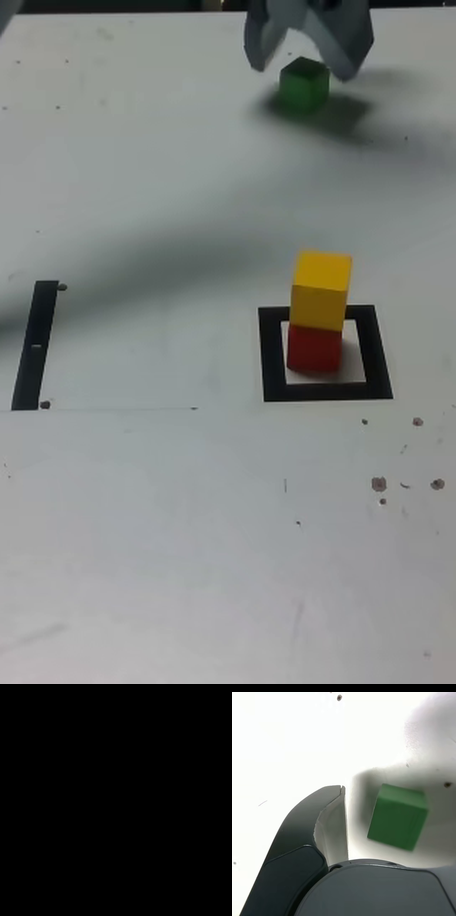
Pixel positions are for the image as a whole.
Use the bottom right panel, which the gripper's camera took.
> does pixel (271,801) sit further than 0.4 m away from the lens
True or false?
false
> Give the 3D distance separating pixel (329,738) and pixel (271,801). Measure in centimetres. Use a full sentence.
The estimated distance from pixel (271,801) to pixel (329,738) is 10.6 cm.
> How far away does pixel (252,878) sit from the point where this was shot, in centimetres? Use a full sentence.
Pixel (252,878) is at a depth of 28.6 cm.
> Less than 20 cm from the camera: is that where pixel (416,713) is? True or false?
true
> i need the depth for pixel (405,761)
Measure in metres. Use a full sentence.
The camera sees pixel (405,761) at a depth of 0.158 m.
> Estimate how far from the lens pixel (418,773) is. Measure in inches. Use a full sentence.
From the lens, pixel (418,773) is about 6.2 in away.
